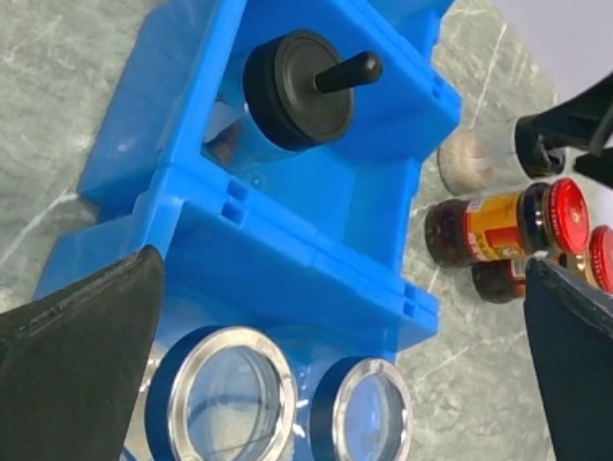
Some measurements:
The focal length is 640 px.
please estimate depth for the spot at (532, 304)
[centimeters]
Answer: That's 14.0 centimetres.
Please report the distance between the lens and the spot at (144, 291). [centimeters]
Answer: About 14.4 centimetres.
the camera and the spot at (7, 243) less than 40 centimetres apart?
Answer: yes
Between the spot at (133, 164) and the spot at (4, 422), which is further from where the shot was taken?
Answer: The spot at (133, 164) sits farther back.
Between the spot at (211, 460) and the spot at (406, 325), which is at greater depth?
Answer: The farther one is the spot at (406, 325).
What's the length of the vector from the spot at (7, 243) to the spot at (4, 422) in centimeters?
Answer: Somewhere around 25.6 centimetres.
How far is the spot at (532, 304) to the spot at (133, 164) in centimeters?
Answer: About 22.4 centimetres apart.
